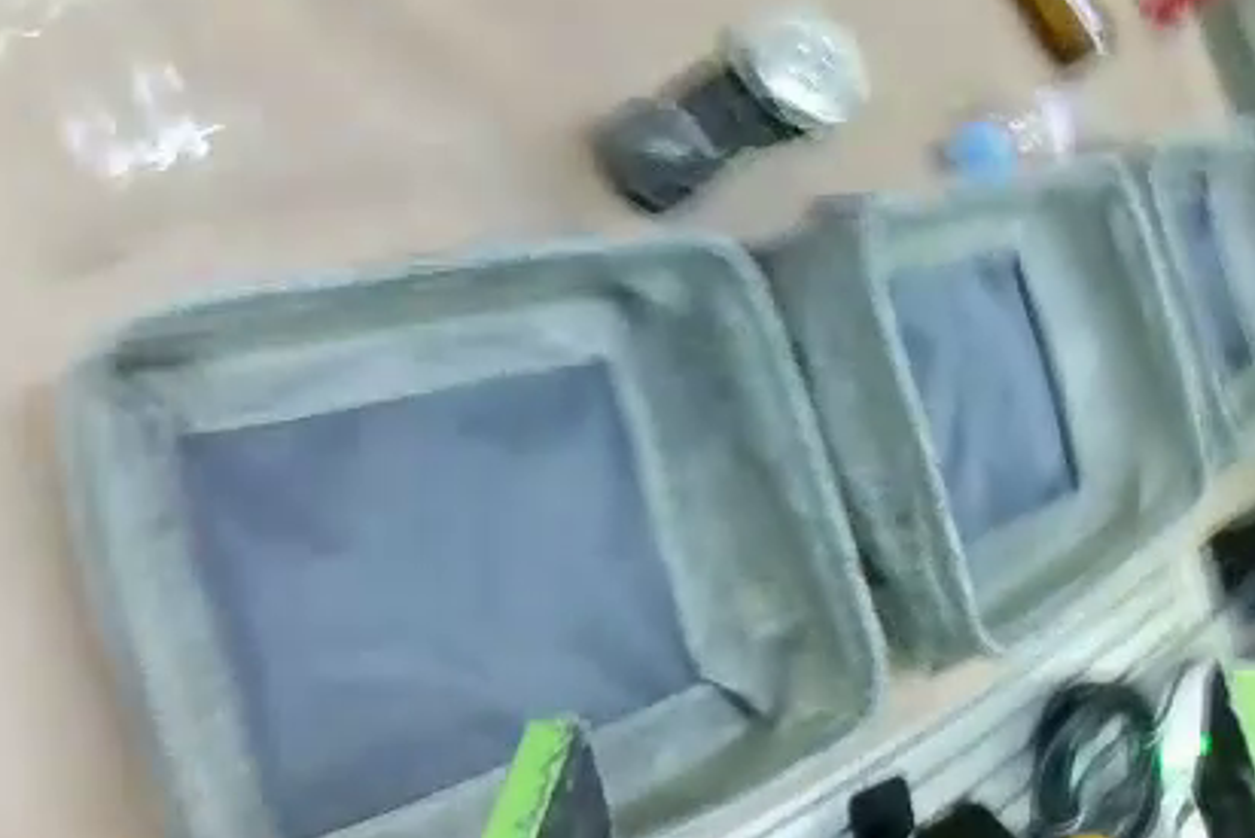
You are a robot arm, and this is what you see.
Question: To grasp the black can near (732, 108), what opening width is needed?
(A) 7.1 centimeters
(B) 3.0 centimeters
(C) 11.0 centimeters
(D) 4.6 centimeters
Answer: D

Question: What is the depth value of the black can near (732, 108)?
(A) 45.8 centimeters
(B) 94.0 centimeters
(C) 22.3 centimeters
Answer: A

